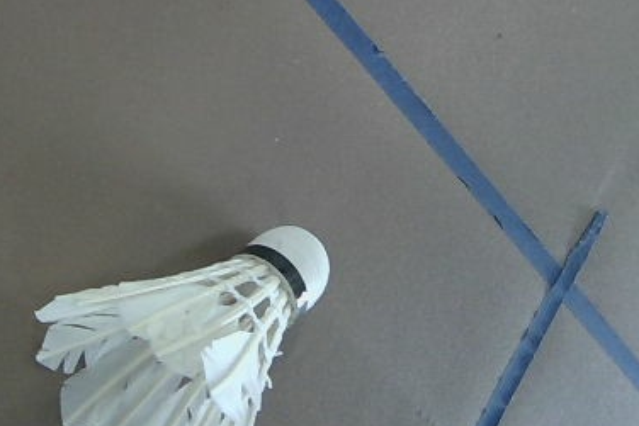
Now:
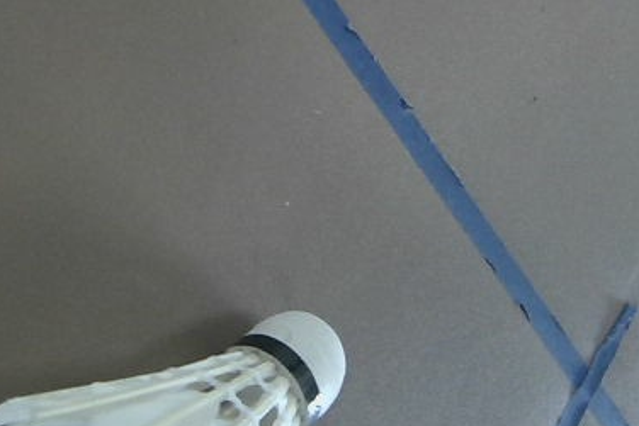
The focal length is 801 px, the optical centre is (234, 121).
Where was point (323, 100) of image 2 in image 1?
[303, 51]
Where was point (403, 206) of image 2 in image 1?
[380, 136]
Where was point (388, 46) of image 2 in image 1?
[358, 0]
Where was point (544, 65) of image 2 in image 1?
[506, 5]
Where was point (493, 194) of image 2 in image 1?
[463, 121]
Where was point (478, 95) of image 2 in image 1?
[444, 36]
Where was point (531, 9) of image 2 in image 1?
out of view
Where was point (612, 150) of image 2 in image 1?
[577, 76]
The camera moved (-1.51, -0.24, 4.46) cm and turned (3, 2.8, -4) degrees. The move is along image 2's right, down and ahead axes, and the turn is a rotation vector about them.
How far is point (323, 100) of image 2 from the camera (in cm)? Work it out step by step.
Same point in image 1: (303, 51)
Lens distortion: small
Corrected for the turn = (303, 51) rotated by (-3, -2.8, 4) degrees = (267, 97)
Disparity in x = 267 - 323 = -56 px
Pixels from centre = 267 - 234 = 33 px
Depth = (focal length * move right - pixels from centre * move ahead) / disparity = (801 * (-1.51) - 33 * 4.46) / (-56) = (-1209.51 - 147.18) / (-56) = -1356.69 / (-56) = 24.2 cm
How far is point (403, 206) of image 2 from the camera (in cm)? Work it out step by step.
Same point in image 1: (380, 136)
Lens distortion: small
Corrected for the turn = (380, 136) rotated by (-3, -2.8, 4) degrees = (337, 186)
Disparity in x = 337 - 403 = -66 px
Pixels from centre = 337 - 234 = 103 px
Depth = (focal length * move right - pixels from centre * move ahead) / disparity = (801 * (-1.51) - 103 * 4.46) / (-66) = (-1209.51 - 459.38) / (-66) = -1668.89 / (-66) = 25.3 cm
